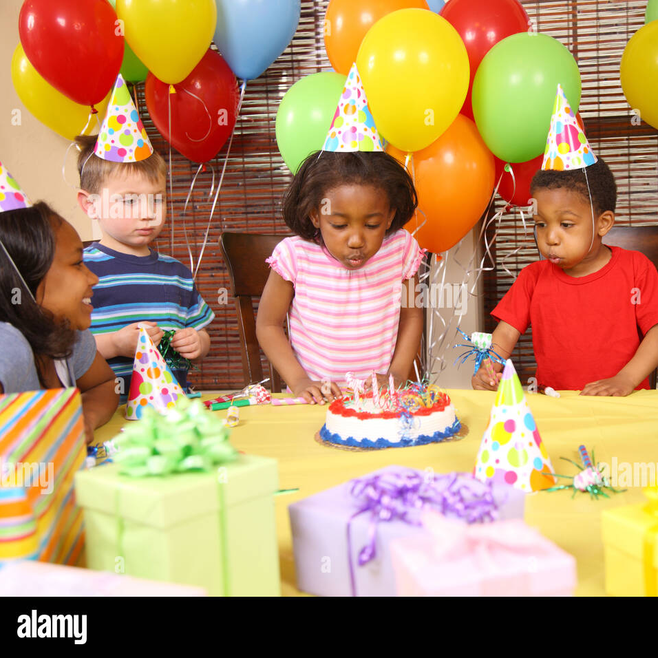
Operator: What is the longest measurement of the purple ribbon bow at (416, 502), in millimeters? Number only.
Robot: 169
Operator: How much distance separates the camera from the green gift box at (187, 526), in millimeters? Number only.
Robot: 1150
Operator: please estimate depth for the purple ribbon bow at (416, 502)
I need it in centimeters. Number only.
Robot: 123.6
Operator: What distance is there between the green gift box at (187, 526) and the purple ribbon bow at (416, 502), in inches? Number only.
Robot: 10.1
